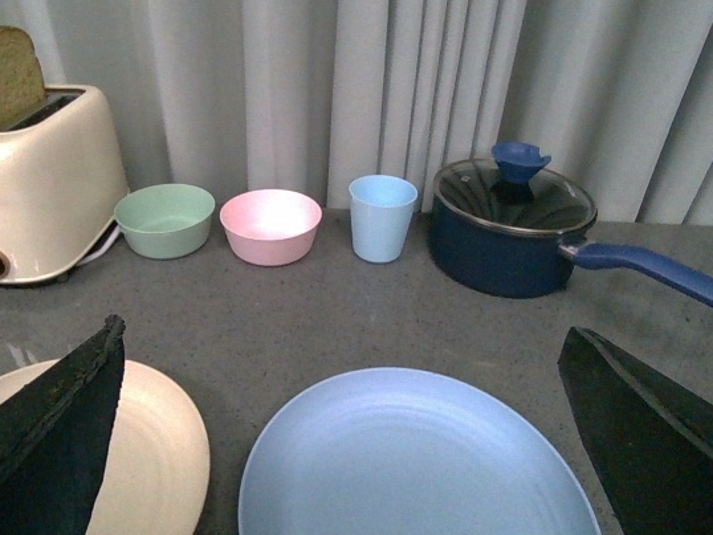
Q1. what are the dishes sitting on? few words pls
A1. a flat dark grey surface

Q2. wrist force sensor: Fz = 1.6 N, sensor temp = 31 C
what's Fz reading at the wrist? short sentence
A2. Fz is reading 1.6 N.

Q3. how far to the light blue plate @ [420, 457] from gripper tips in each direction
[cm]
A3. Estimate: 8.3 cm right, 26.8 cm down and 16.9 cm forward.

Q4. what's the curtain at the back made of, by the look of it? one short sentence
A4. It looks like it's made of fabric.

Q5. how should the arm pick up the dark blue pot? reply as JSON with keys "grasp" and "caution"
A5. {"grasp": "hold the long side handle firmly", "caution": "keep it level so the lid doesn't slide off"}

